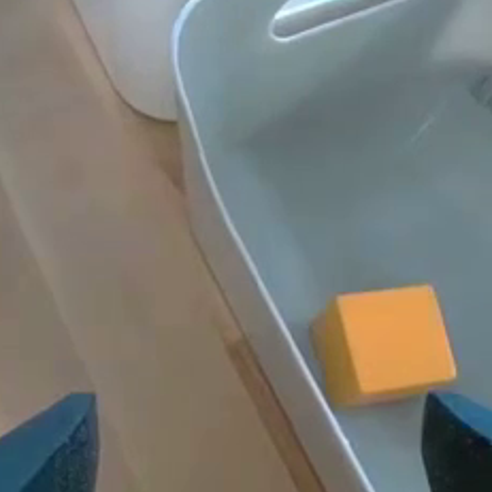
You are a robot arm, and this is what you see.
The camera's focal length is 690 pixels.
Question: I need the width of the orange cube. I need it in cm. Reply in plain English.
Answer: The orange cube has a width of 3.9 centimetres.

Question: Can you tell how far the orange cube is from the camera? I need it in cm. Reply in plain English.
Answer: From the lens, the orange cube is about 20.2 centimetres away.

